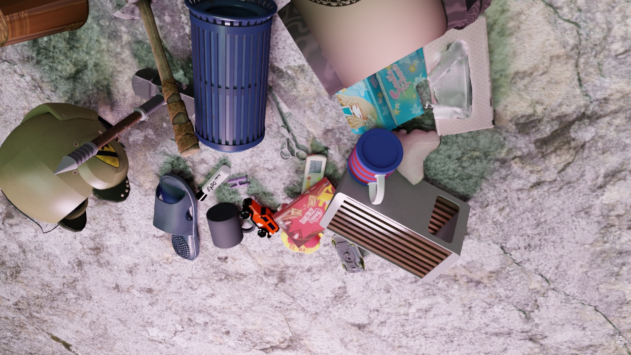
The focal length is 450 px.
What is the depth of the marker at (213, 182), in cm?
99.5
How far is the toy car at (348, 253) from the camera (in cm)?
97.5
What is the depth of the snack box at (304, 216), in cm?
90.5
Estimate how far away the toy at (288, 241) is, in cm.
96.8
